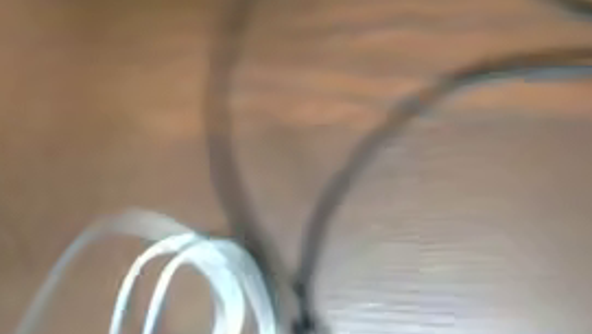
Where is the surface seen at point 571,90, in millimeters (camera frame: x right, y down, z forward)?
(129, -36, 335)

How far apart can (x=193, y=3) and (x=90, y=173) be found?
0.121 metres

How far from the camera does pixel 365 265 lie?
37.2 cm

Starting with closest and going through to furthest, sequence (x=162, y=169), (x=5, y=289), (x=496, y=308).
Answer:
(x=496, y=308), (x=162, y=169), (x=5, y=289)

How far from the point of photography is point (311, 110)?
0.380 metres

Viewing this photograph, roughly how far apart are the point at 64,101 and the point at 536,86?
0.277m

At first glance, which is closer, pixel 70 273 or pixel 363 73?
pixel 363 73

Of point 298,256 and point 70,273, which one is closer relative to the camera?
point 298,256

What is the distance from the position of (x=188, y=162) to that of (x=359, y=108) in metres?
0.105

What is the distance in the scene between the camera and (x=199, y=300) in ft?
1.329

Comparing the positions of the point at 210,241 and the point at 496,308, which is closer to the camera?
the point at 496,308

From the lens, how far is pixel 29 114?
1.465 feet

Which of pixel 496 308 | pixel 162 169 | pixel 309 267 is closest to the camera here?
pixel 496 308

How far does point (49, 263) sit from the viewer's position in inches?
17.39

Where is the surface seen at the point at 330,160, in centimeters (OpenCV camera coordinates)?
(1.8, -0.4, 37.7)

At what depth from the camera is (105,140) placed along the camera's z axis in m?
0.426

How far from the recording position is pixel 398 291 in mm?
366

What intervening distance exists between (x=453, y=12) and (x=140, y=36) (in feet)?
0.600

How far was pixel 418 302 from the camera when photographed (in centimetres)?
36.2

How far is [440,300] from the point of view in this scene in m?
0.359

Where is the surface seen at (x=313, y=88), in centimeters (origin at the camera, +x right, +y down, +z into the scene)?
(0.9, -4.3, 38.0)

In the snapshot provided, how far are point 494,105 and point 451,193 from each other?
0.157 ft

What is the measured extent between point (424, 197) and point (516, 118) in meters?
0.059
